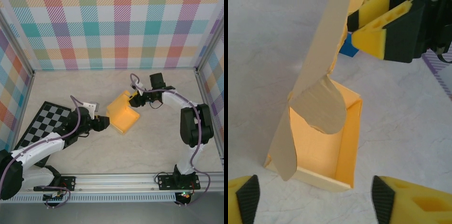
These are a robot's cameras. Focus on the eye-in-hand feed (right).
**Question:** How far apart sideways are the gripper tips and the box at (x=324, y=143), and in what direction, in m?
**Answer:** 0.015 metres right

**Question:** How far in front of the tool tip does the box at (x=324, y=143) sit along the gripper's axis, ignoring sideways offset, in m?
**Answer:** roughly 0.169 metres

